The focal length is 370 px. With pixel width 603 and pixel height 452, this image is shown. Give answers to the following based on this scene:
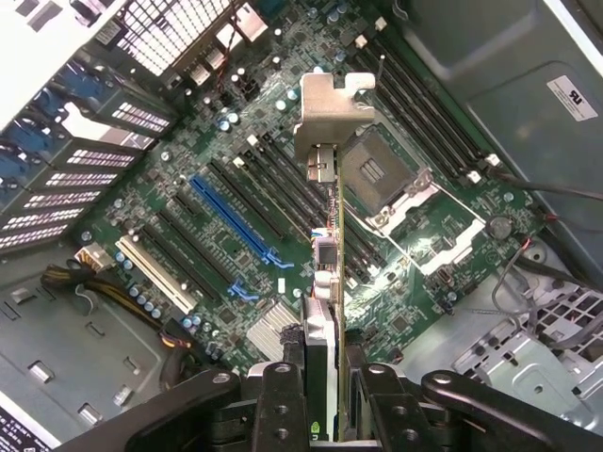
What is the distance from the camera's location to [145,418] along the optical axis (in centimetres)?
8.4

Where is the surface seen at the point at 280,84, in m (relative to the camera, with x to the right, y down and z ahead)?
(-0.017, -0.122, 0.309)

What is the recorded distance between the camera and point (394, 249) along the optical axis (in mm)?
329

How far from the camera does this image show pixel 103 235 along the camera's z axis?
1.064ft

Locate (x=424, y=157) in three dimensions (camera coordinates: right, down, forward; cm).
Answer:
(10.7, -6.3, 31.8)

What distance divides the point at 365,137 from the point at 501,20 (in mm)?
128

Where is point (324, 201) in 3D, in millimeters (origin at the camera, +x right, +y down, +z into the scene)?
(21, -26, 322)

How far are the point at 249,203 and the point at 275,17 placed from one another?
155 millimetres

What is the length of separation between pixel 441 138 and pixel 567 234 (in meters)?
0.14

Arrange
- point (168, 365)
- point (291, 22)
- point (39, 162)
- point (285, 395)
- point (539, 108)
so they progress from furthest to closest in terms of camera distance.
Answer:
point (291, 22) > point (168, 365) > point (539, 108) > point (39, 162) > point (285, 395)

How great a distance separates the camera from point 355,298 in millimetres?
335

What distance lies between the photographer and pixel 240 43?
283mm

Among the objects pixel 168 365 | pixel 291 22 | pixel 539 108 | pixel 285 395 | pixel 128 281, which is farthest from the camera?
pixel 128 281

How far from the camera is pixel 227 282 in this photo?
32.9 cm

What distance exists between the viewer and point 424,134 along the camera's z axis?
31.6 centimetres

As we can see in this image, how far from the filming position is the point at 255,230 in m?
0.32

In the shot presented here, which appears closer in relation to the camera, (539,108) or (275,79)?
(539,108)

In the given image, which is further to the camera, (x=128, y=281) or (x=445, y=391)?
(x=128, y=281)

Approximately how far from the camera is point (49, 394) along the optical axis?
0.694 ft

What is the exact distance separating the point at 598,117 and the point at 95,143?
0.977ft

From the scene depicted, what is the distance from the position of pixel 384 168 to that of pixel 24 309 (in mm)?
285

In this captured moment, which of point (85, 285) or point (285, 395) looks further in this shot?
point (85, 285)

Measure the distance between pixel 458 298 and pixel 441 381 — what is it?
10.22 inches
